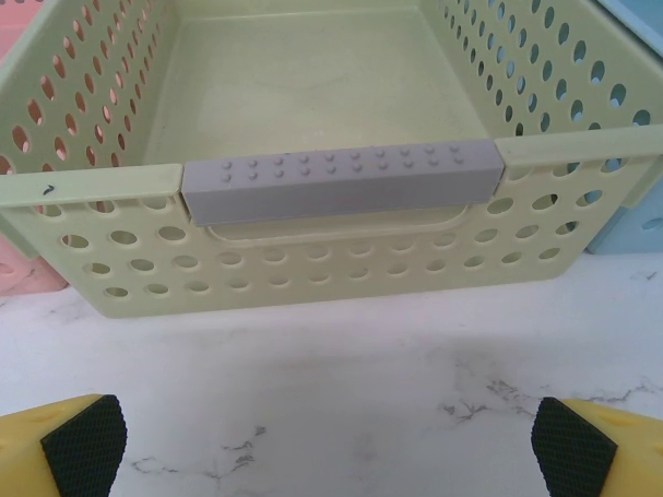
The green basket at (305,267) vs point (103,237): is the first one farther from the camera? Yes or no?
Yes
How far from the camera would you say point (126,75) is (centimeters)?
Around 22.6 cm
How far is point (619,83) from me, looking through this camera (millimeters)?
Around 150 mm
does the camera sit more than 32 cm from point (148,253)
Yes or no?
No
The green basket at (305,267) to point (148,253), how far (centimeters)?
Around 5.4 cm
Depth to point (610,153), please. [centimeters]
Around 11.5 cm
